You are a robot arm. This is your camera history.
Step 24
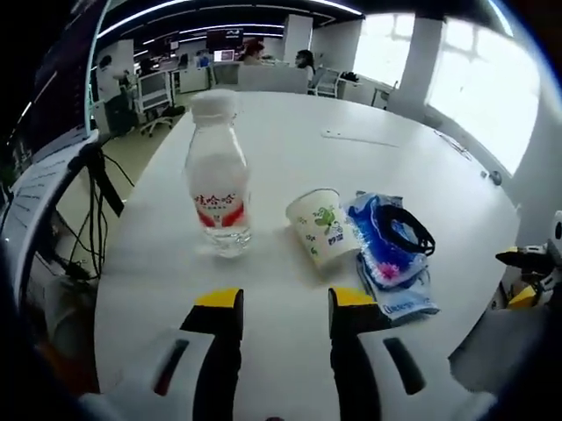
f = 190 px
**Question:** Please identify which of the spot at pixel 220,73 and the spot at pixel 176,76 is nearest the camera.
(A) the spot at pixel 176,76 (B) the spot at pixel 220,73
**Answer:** B

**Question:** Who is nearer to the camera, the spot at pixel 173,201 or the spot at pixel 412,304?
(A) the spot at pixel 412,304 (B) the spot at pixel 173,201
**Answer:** A

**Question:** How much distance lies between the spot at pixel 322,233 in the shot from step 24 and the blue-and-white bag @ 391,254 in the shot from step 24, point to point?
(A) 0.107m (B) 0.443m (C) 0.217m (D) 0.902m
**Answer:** A

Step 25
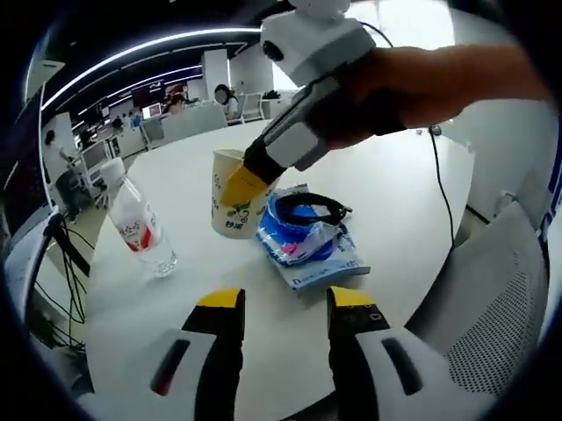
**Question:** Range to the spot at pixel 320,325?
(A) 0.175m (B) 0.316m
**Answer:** A

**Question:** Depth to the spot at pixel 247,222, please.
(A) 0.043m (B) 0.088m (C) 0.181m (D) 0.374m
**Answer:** C

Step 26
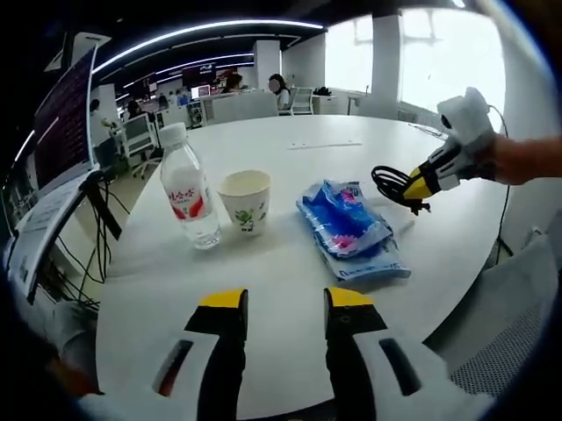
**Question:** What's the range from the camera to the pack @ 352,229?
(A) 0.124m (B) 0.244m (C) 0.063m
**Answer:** B

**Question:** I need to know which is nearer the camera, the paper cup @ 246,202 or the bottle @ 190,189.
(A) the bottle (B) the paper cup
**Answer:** A

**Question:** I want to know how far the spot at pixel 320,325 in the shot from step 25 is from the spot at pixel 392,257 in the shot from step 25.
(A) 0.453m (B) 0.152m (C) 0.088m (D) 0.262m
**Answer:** B

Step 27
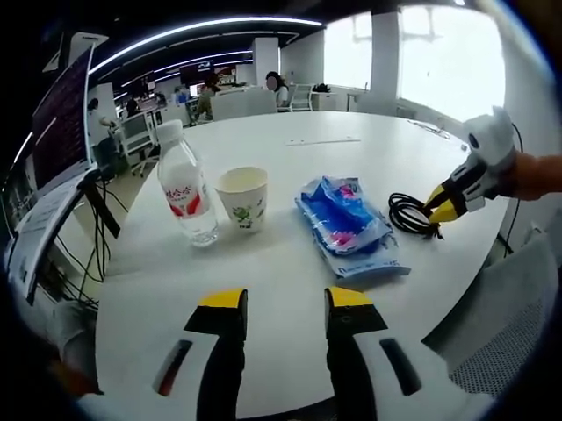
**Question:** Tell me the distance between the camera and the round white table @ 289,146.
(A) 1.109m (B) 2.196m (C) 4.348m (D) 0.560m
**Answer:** D

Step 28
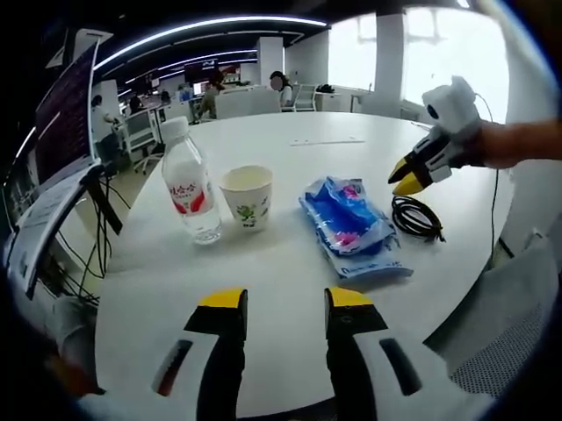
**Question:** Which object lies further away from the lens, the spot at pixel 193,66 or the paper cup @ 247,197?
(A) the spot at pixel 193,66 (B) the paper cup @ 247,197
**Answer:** A

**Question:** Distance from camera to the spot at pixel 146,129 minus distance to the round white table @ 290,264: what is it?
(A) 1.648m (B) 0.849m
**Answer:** A

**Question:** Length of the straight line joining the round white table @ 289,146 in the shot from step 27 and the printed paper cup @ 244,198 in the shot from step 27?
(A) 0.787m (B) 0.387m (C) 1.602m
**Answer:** B

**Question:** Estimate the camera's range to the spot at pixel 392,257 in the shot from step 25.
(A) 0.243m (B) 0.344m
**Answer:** A

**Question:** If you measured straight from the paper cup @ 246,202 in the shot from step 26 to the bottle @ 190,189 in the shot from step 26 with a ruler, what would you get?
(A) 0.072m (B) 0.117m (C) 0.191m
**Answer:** A

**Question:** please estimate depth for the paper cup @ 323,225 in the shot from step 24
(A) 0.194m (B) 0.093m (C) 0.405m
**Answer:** A

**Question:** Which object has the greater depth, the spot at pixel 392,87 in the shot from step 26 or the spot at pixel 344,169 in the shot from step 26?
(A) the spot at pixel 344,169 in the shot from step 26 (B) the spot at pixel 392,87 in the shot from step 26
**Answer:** B

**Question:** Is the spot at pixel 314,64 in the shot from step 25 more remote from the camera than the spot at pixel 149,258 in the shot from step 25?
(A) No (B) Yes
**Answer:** A

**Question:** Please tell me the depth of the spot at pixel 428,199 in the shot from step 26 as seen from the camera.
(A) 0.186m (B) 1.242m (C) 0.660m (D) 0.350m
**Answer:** D

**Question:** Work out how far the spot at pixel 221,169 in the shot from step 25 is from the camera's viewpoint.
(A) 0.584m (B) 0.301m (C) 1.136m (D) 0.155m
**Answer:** D

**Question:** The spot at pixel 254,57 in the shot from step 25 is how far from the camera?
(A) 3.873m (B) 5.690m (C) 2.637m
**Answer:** A

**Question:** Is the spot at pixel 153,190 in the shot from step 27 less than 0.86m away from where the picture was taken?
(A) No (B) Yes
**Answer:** B

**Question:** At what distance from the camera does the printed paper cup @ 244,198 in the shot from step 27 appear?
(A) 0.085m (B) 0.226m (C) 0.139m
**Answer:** B

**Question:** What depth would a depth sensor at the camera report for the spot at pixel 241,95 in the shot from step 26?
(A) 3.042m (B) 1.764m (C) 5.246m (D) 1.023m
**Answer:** D

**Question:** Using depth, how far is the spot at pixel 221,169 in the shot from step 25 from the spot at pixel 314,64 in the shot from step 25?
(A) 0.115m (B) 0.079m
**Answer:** A

